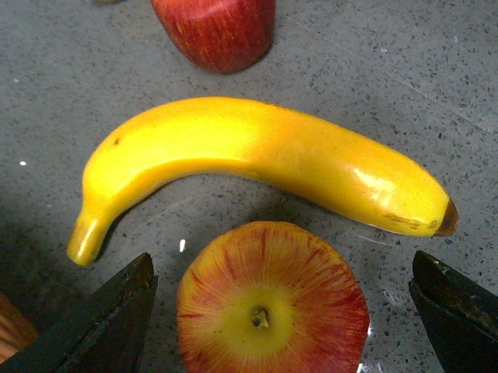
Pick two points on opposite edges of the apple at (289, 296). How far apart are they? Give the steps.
Real size ~ 6.0 cm
Opposite edges: (177, 296), (363, 296)
Apparent size = 363 - 177 = 186 px
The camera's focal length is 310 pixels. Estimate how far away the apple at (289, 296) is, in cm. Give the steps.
Distance from the camera = focal length * real size / apparent size = 310 * 6.0 / 186 = 10.0 cm
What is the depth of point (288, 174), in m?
0.142
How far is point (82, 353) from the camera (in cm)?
6.5
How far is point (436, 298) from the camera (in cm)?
8.6
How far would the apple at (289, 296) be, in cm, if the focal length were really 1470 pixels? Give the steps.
Distance from the camera = focal length * real size / apparent size = 1470 * 6.0 / 186 = 47.4 cm
